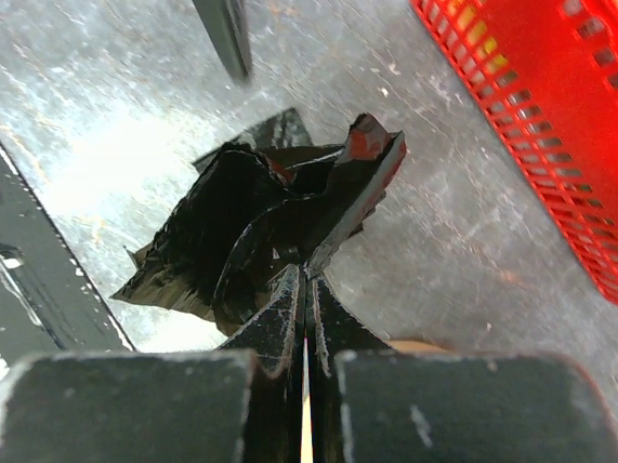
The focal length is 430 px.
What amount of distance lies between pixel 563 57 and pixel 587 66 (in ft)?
0.058

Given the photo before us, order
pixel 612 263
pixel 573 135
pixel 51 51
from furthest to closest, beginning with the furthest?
pixel 51 51 > pixel 612 263 > pixel 573 135

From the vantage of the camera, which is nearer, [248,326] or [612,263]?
[248,326]

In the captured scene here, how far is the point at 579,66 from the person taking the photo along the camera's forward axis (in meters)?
0.252

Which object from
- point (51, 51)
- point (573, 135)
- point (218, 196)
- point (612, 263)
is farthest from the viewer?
point (51, 51)

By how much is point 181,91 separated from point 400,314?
0.316 m

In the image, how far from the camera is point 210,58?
41.4 centimetres

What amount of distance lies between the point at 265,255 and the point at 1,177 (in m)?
0.395

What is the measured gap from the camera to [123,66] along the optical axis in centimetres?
41.1

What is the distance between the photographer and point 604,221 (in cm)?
34.4

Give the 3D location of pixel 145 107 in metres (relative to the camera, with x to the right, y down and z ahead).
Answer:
(-0.161, -0.122, 0.415)

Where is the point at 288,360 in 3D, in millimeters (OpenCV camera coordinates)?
(-4, 22, 73)

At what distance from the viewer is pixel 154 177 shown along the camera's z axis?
1.379ft

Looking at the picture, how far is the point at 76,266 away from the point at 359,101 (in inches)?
12.96

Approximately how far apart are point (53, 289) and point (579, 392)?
0.482m

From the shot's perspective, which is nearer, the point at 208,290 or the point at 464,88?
the point at 208,290

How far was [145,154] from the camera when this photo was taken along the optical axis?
41.8cm

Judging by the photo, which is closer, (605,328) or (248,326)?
(248,326)

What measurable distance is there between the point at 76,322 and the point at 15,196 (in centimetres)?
13.9

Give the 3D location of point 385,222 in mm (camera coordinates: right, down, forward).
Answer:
(79, -9, 434)

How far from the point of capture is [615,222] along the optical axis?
1.069 feet

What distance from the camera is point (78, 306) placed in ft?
1.399

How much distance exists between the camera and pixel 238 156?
5.19 inches
